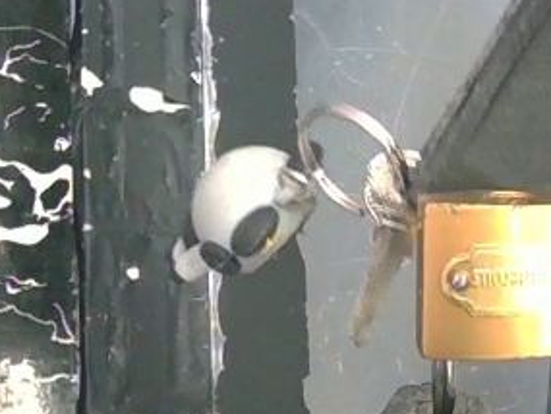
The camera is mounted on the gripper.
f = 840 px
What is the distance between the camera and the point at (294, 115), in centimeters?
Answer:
49.7 cm
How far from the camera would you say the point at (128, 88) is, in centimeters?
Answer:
45.7 cm
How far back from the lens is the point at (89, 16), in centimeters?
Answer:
45.5 cm
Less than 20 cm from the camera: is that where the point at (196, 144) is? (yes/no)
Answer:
no
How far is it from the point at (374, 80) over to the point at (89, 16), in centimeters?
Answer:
16.8 cm
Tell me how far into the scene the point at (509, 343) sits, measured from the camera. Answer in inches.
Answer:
5.0 in
